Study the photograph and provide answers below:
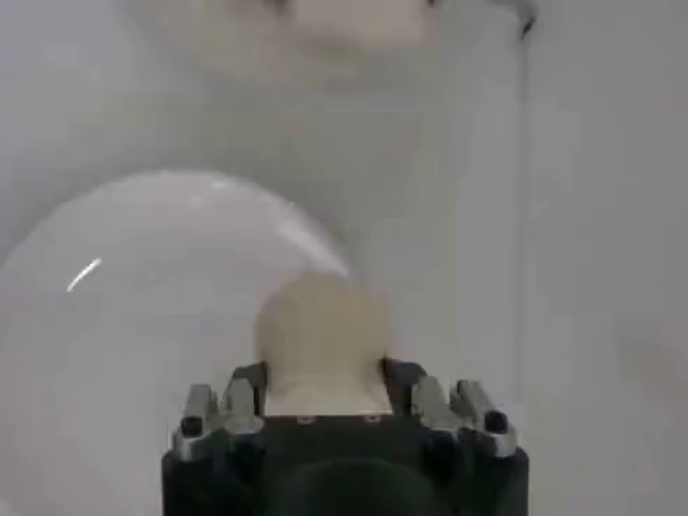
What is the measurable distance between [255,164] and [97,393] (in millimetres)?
230

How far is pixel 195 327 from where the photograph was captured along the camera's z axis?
37.2cm

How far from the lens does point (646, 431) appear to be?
19.82 inches

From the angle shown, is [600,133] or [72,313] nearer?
[72,313]

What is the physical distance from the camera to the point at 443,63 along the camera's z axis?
19.87 inches

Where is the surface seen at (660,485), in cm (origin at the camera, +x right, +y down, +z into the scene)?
(33.3, 24.0, 50.3)

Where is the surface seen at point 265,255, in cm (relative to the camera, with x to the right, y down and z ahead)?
(-6.9, -0.2, 39.2)

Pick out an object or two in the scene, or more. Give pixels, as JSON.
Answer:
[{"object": "steamed baozi", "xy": [320, 328]}]

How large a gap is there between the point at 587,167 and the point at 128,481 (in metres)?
0.543

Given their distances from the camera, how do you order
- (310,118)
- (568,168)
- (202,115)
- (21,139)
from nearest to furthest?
(21,139) < (202,115) < (310,118) < (568,168)

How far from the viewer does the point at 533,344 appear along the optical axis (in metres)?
0.518

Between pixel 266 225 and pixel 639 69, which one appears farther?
pixel 639 69

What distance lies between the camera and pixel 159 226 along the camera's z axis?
1.163ft

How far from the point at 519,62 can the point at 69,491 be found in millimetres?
615

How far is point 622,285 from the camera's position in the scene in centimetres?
51.9

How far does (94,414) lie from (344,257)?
0.798 feet

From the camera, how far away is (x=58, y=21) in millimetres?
344

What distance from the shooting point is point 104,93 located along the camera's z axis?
0.356 m
